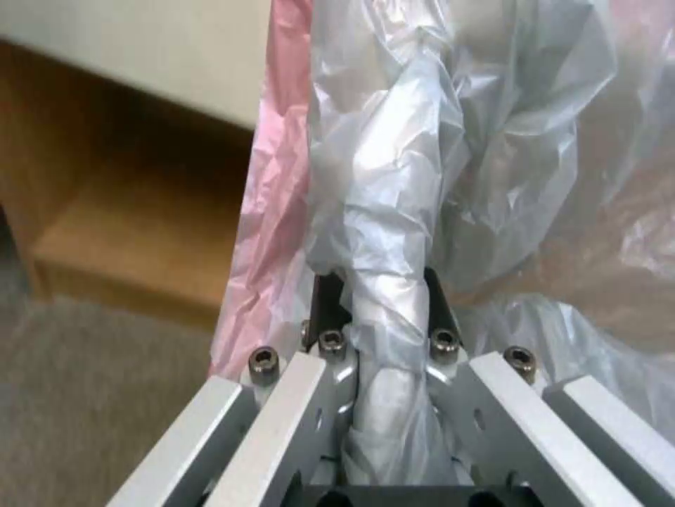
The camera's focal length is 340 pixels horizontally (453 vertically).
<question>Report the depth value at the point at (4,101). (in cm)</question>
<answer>33.6 cm</answer>
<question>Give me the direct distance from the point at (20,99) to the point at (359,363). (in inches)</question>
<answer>17.4 in</answer>
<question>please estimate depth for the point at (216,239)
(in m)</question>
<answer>0.515 m</answer>
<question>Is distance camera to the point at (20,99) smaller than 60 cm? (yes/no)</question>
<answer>yes</answer>
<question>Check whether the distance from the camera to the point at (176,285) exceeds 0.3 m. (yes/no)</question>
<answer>yes</answer>
